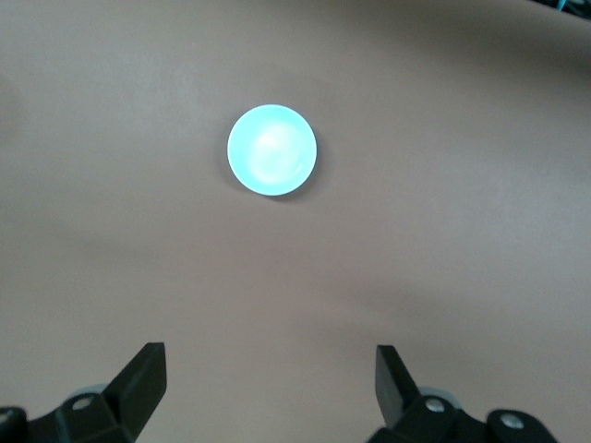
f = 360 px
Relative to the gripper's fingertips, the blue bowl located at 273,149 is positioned 2.1cm to the left, 12.3cm up and 37.2cm forward.
